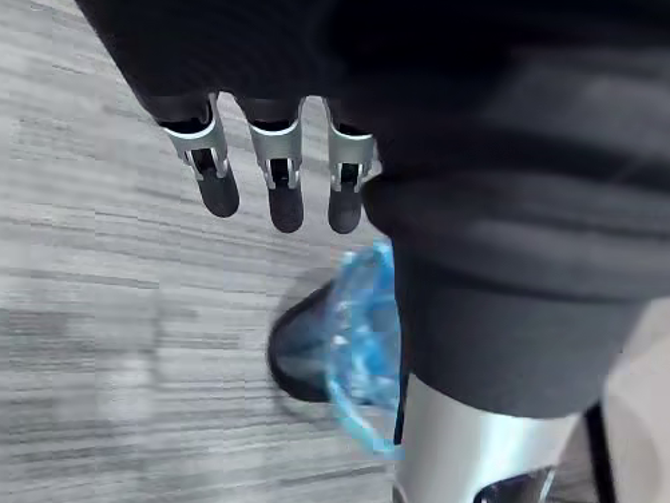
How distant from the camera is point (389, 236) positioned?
68 mm

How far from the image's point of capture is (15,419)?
0.448 meters

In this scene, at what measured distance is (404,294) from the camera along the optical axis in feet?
0.231

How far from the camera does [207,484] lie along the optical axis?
20.54 inches

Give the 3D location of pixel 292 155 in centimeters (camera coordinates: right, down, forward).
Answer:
(-1.6, -3.5, 15.3)

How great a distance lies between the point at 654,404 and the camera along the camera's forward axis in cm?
89.9

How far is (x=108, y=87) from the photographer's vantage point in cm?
59.4

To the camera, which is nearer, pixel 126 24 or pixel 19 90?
pixel 126 24

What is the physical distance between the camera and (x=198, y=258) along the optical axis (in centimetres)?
58.8

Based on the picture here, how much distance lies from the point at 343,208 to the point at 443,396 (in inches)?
4.19

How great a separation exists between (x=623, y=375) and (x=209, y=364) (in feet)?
3.325

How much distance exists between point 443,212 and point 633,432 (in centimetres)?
122.5

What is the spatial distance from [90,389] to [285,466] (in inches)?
10.93

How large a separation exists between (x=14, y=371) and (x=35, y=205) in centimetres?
19.5

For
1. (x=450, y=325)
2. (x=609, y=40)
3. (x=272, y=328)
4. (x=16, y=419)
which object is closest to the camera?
(x=609, y=40)

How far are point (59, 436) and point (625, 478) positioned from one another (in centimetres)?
119.6

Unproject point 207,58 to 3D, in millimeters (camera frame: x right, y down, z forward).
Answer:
(-20, -31, 68)

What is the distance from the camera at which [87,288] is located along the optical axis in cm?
51.4

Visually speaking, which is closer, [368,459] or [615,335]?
[615,335]

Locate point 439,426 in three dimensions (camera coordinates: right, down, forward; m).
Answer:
(0.019, 0.032, 0.071)

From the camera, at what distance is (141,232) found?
0.561m

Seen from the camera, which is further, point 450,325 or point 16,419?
point 16,419

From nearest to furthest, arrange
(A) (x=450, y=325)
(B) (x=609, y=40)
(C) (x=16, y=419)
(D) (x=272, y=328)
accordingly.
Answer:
(B) (x=609, y=40), (A) (x=450, y=325), (C) (x=16, y=419), (D) (x=272, y=328)
